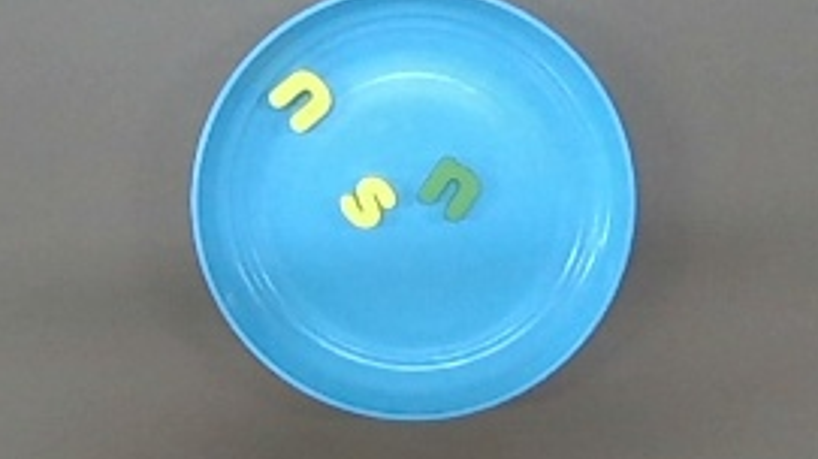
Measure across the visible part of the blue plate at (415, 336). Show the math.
True size ≈ 19.7 cm
Edges: (191, 202), (635, 202)
Apparent size = 635 − 191 = 444 px
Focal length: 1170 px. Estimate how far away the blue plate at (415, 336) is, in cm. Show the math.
Depth = focal length × true size / apparent size = 1170 × 19.7 / 444 = 51.9 cm
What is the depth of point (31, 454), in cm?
57.0
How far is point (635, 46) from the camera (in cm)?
53.0
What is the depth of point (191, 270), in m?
0.551
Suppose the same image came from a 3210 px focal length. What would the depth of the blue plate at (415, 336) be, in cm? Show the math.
Depth = focal length × true size / apparent size = 3210 × 19.7 / 444 = 142.4 cm
